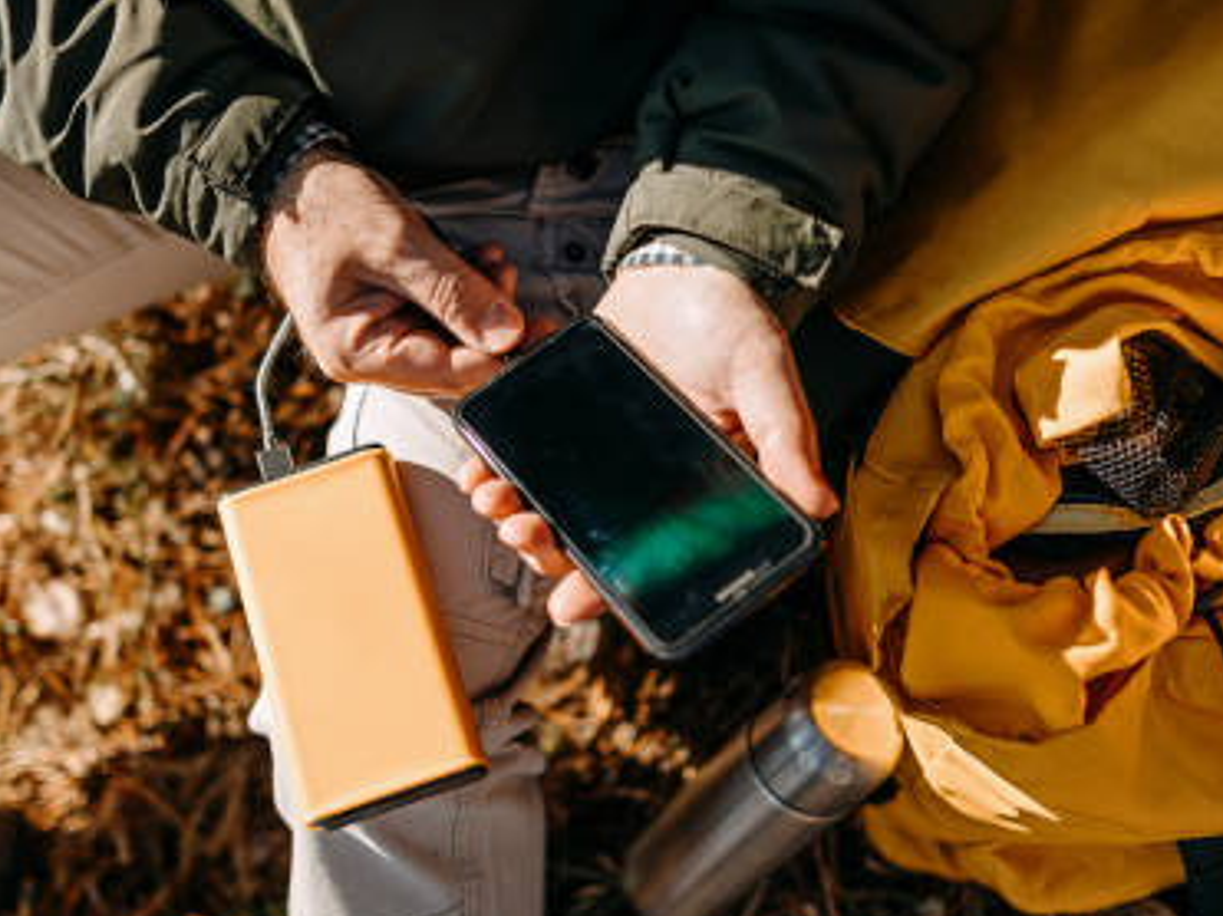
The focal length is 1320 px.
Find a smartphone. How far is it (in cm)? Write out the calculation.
Pixel: (637, 489)
Edge pixels: (509, 367), (759, 604)
Span in pixels = √((759 - 509)² + (604 - 367)²) = 344 px
True span ≈ 13.6 cm
Depth = focal length × true span / span in pixels = 1320 × 13.6 / 344 = 52.2 cm
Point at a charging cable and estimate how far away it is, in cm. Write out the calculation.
Pixel: (271, 443)
Edge pixels: (271, 479), (285, 314)
Span in pixels = √((285 - 271)² + (479 - 314)²) = 166 px
True span ≈ 7.3 cm
Depth = focal length × true span / span in pixels = 1320 × 7.3 / 166 = 58.0 cm
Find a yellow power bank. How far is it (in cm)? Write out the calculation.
Pixel: (351, 640)
Edge pixels: (304, 469), (393, 805)
Span in pixels = √((393 - 304)² + (805 - 469)²) = 348 px
True span ≈ 14.5 cm
Depth = focal length × true span / span in pixels = 1320 × 14.5 / 348 = 55.0 cm
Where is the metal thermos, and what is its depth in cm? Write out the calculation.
Pixel: (766, 795)
Edge pixels: (637, 907), (881, 690)
Span in pixels = √((881 - 637)² + (907 - 690)²) = 327 px
True span ≈ 16.8 cm
Depth = focal length × true span / span in pixels = 1320 × 16.8 / 327 = 67.8 cm
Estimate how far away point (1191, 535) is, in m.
0.60
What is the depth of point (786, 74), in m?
0.53
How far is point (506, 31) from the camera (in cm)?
53.4
